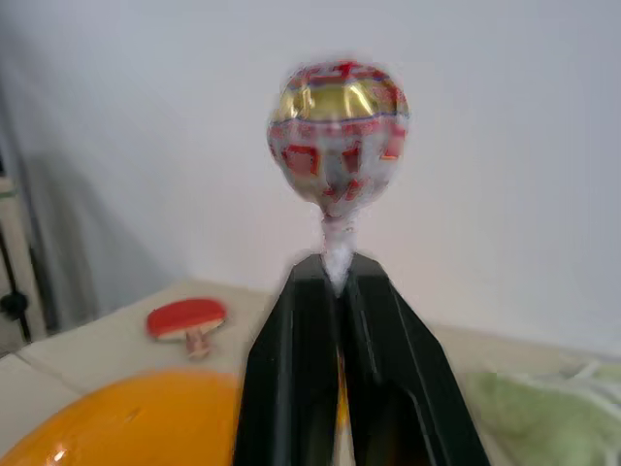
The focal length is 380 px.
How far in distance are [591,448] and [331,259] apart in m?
0.354

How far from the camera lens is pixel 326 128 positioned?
0.257 ft

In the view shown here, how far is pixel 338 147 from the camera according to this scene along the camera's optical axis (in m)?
0.078

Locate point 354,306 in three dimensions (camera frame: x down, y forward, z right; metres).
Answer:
(0.014, 0.070, 0.009)

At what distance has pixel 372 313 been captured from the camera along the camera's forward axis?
0.224ft

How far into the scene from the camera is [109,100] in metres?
0.841

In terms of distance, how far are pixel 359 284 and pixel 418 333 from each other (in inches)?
0.58

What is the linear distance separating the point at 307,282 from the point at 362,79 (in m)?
0.044

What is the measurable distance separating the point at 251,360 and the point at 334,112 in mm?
50

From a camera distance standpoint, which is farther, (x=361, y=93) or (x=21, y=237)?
(x=21, y=237)

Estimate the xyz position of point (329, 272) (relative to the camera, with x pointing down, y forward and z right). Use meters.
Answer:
(0.009, 0.082, 0.005)

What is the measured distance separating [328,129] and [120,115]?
0.892 metres

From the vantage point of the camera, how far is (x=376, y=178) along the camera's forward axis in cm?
8.3

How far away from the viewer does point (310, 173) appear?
0.270ft

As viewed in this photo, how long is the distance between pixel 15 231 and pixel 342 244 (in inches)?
39.67

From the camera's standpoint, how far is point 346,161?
0.079 meters

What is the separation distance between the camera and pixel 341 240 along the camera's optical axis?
8.6 centimetres

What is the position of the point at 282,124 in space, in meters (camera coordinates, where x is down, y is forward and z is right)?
(-0.023, 0.084, -0.005)

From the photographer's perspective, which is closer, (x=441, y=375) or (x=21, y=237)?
(x=441, y=375)

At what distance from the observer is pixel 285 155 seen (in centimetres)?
8.5
